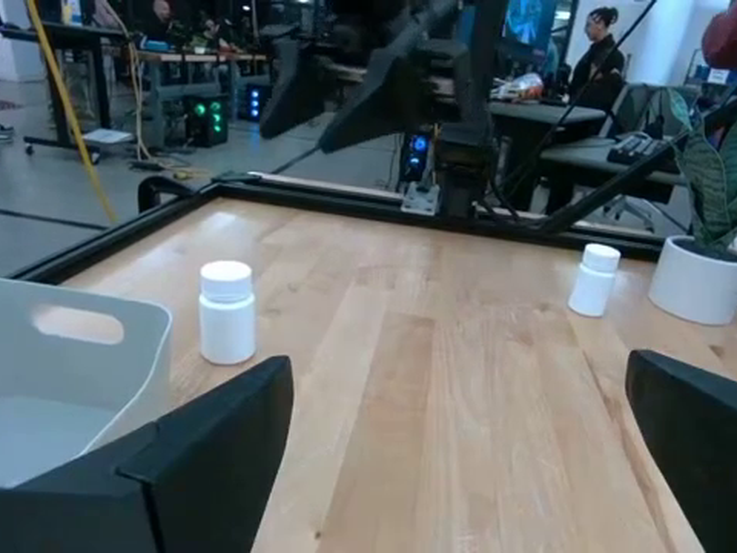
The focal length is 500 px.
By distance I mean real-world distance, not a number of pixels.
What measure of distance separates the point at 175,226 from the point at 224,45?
4.753 meters

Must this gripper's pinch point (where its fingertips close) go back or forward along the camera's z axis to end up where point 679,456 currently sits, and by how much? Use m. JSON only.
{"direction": "back", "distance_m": 0.024}

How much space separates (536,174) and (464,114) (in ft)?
3.268

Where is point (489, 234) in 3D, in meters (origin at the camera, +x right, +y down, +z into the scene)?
(0.186, -0.065, 0.751)

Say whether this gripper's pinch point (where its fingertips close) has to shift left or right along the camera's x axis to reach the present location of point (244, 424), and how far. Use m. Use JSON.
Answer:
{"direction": "left", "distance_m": 0.040}

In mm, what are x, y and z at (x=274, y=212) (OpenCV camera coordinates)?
(-139, -95, 758)

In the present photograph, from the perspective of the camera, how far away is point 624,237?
76.6 centimetres

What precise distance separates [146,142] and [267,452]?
517.5 cm

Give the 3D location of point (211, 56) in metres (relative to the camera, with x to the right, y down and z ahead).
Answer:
(-1.440, -2.031, 4.718)

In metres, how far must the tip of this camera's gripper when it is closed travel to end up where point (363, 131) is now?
0.251

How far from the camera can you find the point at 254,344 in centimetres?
40.9

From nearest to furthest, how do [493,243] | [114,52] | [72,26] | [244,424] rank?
[244,424] < [493,243] < [72,26] < [114,52]

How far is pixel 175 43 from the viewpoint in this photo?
4609 mm

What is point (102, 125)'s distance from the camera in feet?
15.366

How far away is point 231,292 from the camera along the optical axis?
0.368 meters

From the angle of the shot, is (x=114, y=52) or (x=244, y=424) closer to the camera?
(x=244, y=424)

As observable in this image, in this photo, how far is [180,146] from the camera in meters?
4.825

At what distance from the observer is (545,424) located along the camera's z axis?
14.07 inches

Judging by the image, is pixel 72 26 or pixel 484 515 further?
pixel 72 26

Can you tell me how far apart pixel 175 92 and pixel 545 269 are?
4.726 meters

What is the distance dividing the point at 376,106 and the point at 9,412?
0.301 meters

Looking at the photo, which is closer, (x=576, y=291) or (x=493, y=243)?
(x=576, y=291)

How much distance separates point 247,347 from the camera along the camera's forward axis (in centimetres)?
40.2

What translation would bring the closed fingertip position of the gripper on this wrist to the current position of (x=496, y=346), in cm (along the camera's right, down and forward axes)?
(10.0, 4.5, 34.7)

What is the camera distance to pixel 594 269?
0.513m

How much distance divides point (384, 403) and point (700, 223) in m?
0.435

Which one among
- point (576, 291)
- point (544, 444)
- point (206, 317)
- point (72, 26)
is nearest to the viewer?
point (544, 444)
